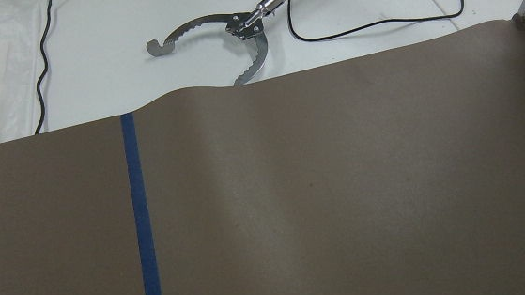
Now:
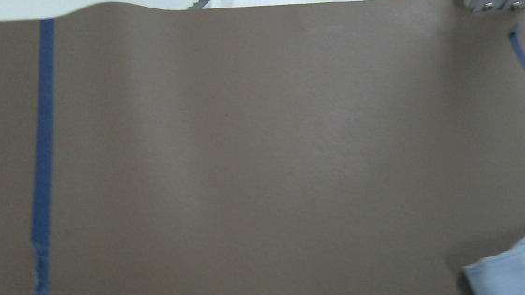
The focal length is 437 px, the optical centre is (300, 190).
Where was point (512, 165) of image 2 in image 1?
out of view
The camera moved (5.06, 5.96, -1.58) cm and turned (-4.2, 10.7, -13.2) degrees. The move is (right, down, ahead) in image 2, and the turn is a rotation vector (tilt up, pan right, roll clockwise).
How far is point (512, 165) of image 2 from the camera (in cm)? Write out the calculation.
Same point in image 1: out of view, so can't triangulate
Estimated depth ≈ 37.4 cm
